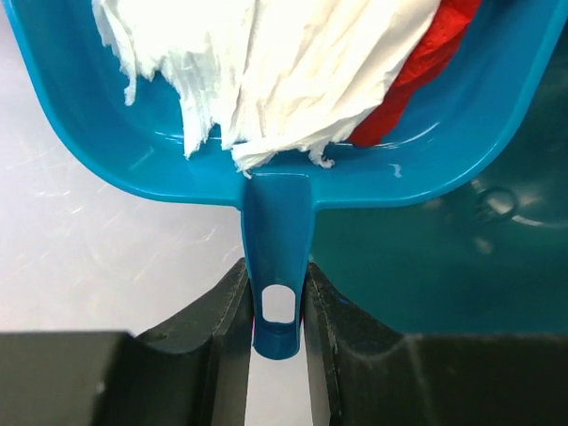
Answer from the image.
- Is it more than 0.077 m from the camera to the handle located at x=277, y=275? True or false?
- True.
- Tell me how far it is between the spot at x=243, y=262 and the handle located at x=277, y=275. In metres, please.
- Approximately 0.016 m.
- The spot at x=128, y=132 from the spot at x=39, y=39, distance, in metres?
- Approximately 0.030 m.
- From this vantage point, how far off is the spot at x=54, y=390, in metres?
- Approximately 0.030 m.
- In this picture, how far from the camera is the spot at x=243, y=262, in metres?
- Approximately 0.132 m.
- How much distance separates the camera from the spot at x=138, y=75, in metres?
- Approximately 0.101 m.
